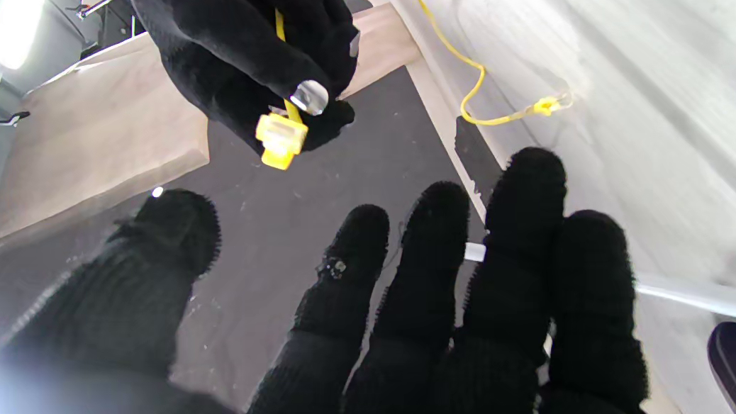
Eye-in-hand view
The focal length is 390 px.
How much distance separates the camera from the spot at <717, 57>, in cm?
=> about 17.3 cm
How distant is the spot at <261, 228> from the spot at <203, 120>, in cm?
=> about 35.5 cm
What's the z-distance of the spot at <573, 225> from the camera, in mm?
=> about 96 mm
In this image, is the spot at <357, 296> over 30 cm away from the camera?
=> no
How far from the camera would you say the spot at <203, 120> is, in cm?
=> about 87.9 cm
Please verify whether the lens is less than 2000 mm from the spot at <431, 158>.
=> yes
